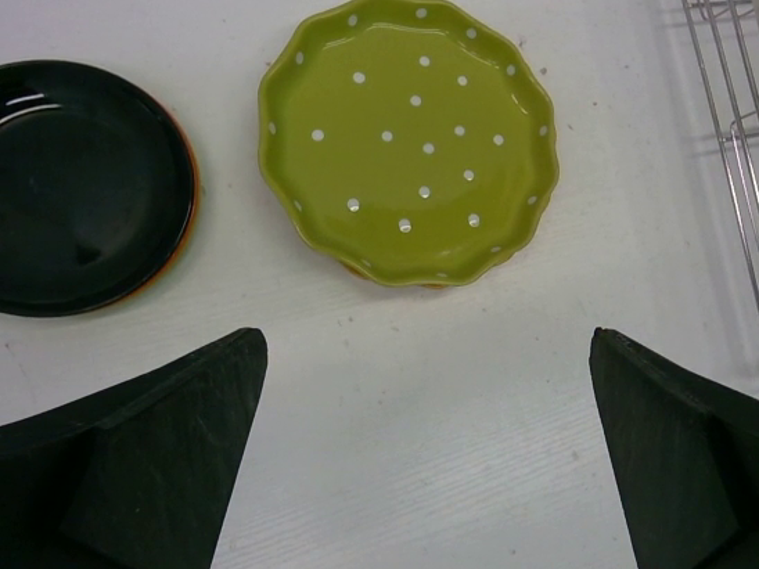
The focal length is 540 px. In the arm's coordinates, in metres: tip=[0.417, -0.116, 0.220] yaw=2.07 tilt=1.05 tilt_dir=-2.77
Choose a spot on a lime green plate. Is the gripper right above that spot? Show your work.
Lime green plate: pixel (409, 136)
Going straight down, the gripper lands at: (371, 353)
Error right in the image ≈ 0.019 m
Error up in the image ≈ 0.137 m
Image right, in the arm's axes = (cos(yaw), sin(yaw)) = (cos(2.07), sin(2.07)) = (-0.479, 0.878)
Image up, in the arm's axes = (-sin(yaw), cos(yaw)) = (-0.878, -0.479)
Move = error right · image right + error up · image up = 0.019 · (-0.479, 0.878) + 0.137 · (-0.878, -0.479) = (-0.129, -0.049) m
Target = tip + move = (0.417, -0.116) + (-0.129, -0.049) = (0.288, -0.165) m
Length of the move = √((-0.129)² + (-0.049)²) = 0.138 m
Lined up (within 0.02 m)? 0.138 ≥ 0.02, so no
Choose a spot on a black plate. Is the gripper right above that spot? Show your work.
Black plate: pixel (83, 184)
Going straight down, the gripper lands at: (371, 353)
Error right in the image ≈ -0.172 m
Error up in the image ≈ 0.097 m
Image right, in the arm's axes = (cos(yaw), sin(yaw)) = (cos(2.07), sin(2.07)) = (-0.479, 0.878)
Image up, in the arm's axes = (-sin(yaw), cos(yaw)) = (-0.878, -0.479)
Move = error right · image right + error up · image up = -0.172 · (-0.479, 0.878) + 0.097 · (-0.878, -0.479) = (-0.003, -0.197) m
Target = tip + move = (0.417, -0.116) + (-0.003, -0.197) = (0.414, -0.313) m
Length of the move = √((-0.003)² + (-0.197)²) = 0.197 m
Lined up (within 0.02 m)? 0.197 ≥ 0.02, so no
